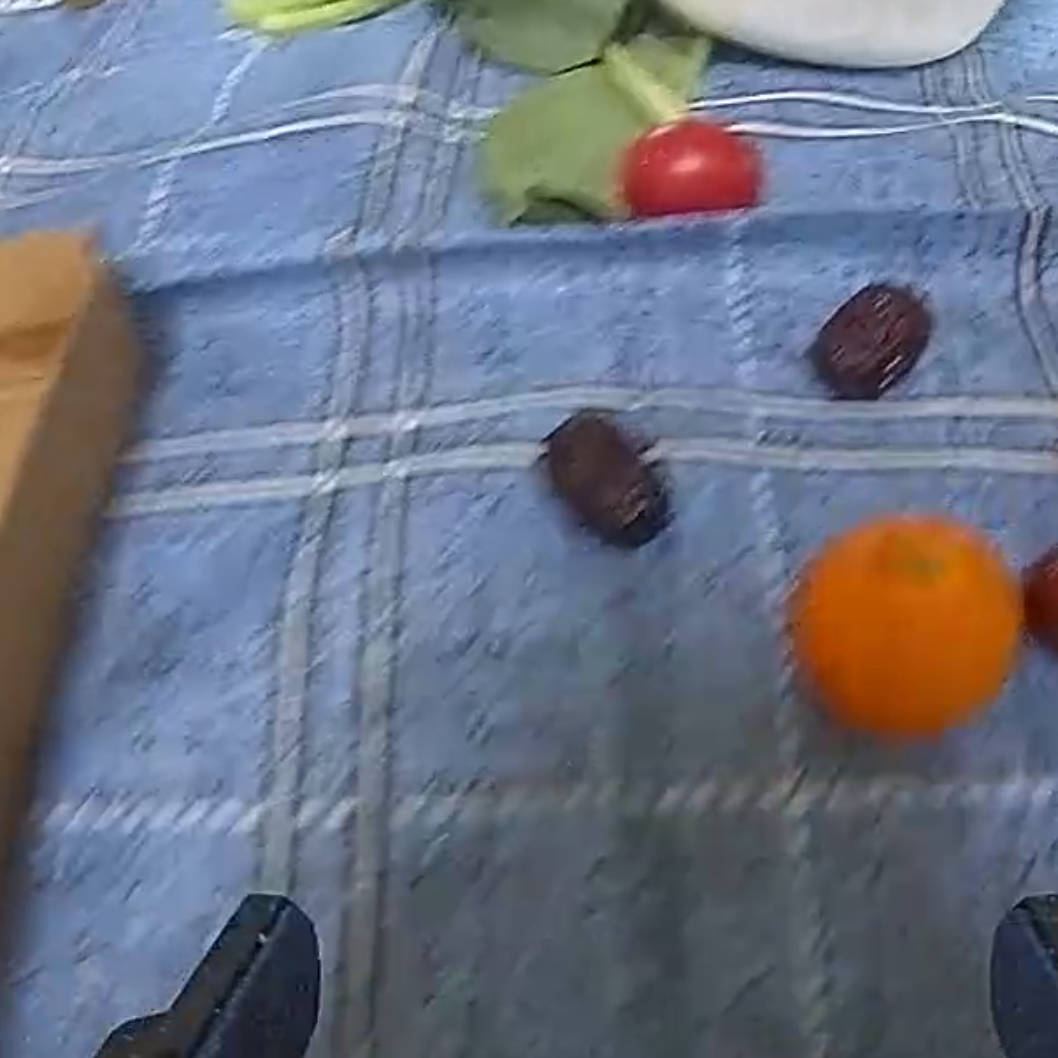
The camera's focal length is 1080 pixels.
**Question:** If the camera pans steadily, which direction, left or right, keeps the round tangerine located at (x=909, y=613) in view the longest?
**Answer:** right

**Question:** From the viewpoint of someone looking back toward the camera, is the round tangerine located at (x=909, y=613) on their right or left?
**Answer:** left

